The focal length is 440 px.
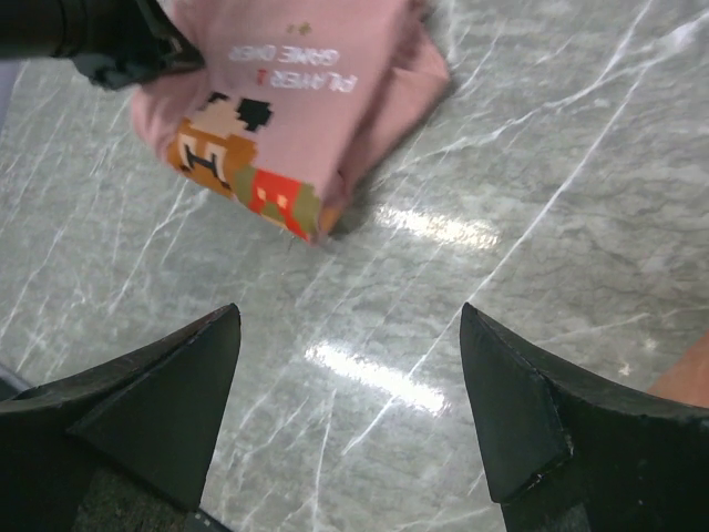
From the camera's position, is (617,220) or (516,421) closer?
(516,421)

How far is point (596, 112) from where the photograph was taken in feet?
0.901

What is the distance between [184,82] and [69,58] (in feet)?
0.339

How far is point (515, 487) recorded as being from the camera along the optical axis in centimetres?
9.3

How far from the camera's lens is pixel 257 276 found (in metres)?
0.374

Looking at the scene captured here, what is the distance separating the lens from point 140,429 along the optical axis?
0.276 ft

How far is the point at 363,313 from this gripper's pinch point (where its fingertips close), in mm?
180

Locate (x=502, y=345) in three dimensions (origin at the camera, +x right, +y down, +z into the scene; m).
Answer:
(0.033, 0.020, 0.104)

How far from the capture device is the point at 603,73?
275 millimetres

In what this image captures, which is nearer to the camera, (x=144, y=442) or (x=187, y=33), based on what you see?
(x=144, y=442)

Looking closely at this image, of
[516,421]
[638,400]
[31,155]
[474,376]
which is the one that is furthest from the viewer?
[31,155]

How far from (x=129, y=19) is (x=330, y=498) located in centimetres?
36.9

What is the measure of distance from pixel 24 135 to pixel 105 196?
196mm

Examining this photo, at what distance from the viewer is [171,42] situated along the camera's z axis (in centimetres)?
30.7

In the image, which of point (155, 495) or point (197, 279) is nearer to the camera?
point (155, 495)

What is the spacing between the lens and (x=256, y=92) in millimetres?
344

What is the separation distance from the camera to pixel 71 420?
0.065 meters

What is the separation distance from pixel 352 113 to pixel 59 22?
0.585 ft

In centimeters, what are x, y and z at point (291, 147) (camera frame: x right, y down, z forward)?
(-5.0, -8.2, 30.8)

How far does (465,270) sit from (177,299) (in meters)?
0.271

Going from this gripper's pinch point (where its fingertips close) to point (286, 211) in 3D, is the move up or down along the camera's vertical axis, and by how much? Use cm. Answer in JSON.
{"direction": "up", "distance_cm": 5.5}

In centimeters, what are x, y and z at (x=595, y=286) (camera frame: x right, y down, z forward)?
(14.2, 1.4, 26.5)

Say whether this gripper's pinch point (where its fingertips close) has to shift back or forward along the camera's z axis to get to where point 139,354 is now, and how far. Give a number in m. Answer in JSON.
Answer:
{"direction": "back", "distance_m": 0.049}

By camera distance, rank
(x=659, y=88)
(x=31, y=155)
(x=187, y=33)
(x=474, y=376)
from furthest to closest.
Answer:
(x=31, y=155)
(x=187, y=33)
(x=659, y=88)
(x=474, y=376)

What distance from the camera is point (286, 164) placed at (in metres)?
0.304

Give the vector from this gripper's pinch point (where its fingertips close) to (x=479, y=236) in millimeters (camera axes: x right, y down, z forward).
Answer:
(85, -37, 149)

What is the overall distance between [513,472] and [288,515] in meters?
0.301
